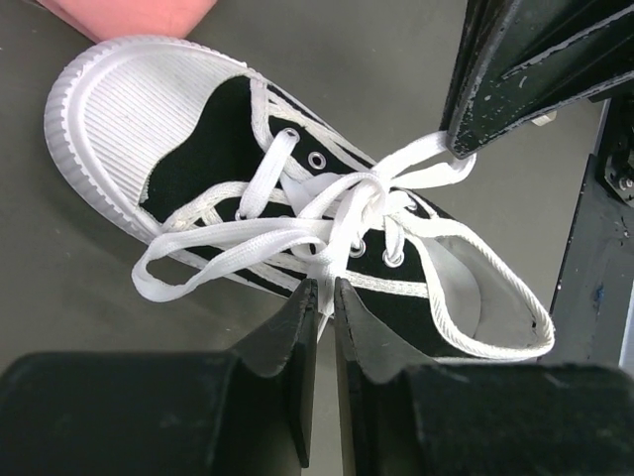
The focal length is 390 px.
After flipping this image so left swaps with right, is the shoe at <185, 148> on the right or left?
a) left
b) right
b) right
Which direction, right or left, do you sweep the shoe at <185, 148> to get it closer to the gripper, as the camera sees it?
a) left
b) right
b) right
